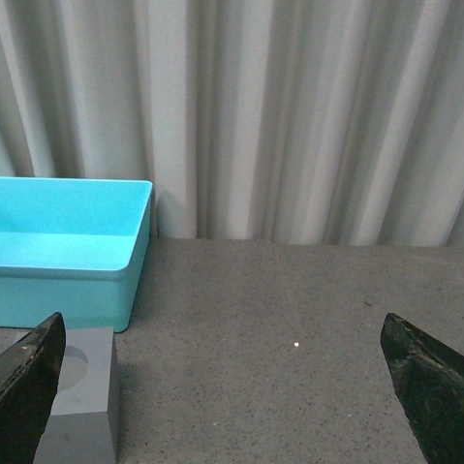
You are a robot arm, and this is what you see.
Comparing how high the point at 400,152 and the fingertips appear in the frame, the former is higher.
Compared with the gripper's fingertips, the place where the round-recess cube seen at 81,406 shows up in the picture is lower.
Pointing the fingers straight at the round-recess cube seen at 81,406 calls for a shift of 3.4 inches left and 7.3 inches down.
